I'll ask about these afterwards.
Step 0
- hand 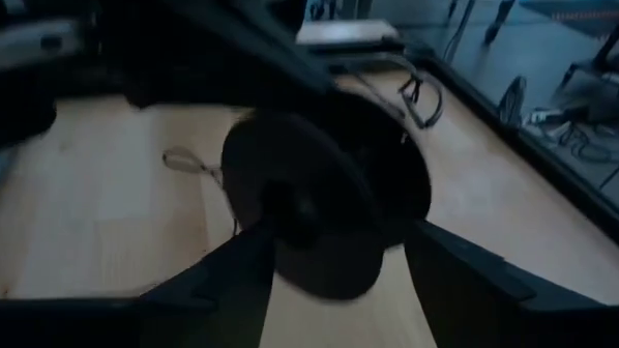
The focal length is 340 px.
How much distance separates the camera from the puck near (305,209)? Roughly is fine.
Approx. 5 inches
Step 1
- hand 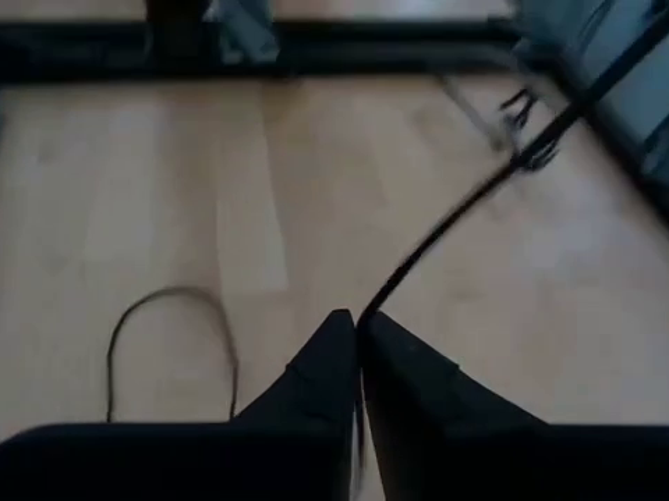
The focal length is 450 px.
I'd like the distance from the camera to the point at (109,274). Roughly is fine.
Approx. 11 inches
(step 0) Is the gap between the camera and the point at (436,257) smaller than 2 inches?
Nope
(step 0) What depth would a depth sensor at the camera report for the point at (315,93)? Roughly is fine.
Approx. 5 inches
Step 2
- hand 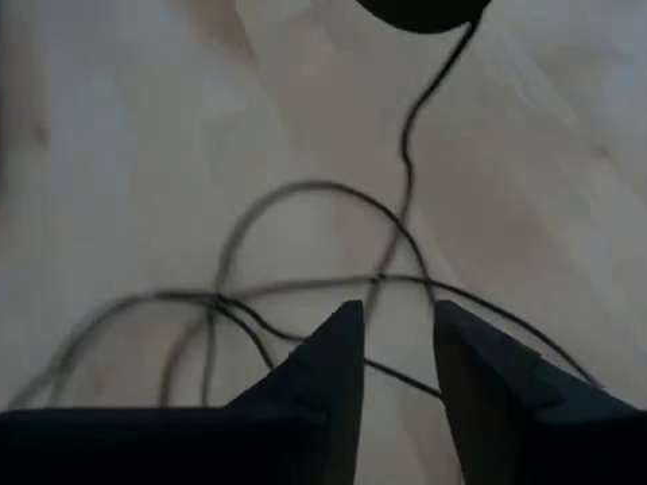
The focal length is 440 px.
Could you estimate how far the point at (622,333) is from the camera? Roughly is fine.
Approx. 6 inches
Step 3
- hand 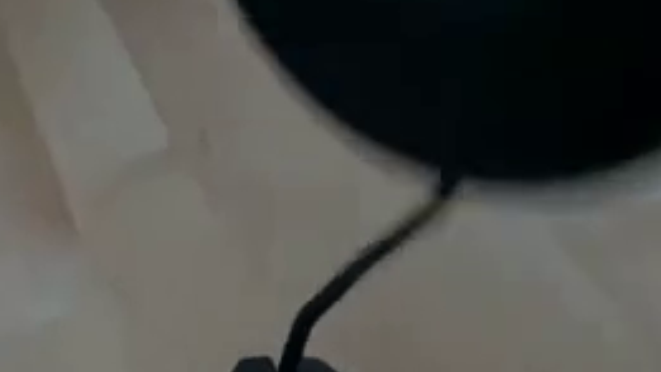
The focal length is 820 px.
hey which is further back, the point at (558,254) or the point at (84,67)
The point at (84,67)
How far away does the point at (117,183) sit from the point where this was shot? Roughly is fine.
Approx. 11 inches
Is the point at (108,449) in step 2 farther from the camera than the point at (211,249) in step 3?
Nope
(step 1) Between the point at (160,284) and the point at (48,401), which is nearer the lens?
The point at (48,401)
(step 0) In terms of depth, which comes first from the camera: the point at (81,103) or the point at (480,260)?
The point at (480,260)
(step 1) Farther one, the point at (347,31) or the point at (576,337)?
The point at (347,31)
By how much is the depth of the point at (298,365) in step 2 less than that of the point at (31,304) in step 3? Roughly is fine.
7 inches
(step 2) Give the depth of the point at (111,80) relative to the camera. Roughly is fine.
Approx. 11 inches
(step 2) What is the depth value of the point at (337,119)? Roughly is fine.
Approx. 9 inches
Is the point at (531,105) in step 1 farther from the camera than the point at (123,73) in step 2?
Yep
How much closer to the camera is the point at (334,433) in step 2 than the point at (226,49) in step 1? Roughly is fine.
13 inches
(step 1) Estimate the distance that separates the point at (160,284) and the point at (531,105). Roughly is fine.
Approx. 14 inches
